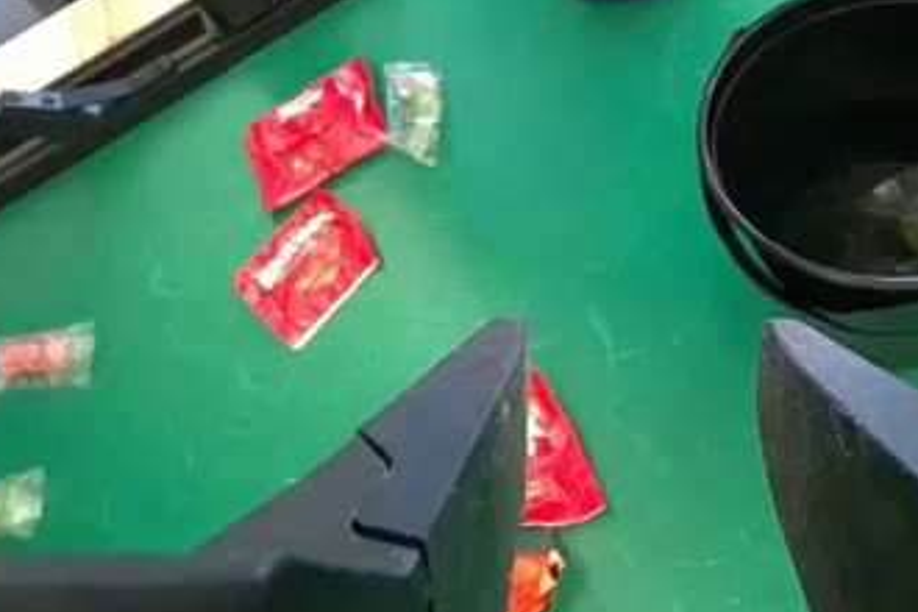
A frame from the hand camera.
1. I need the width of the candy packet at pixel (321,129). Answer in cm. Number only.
8.8
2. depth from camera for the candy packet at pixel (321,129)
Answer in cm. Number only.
56.7
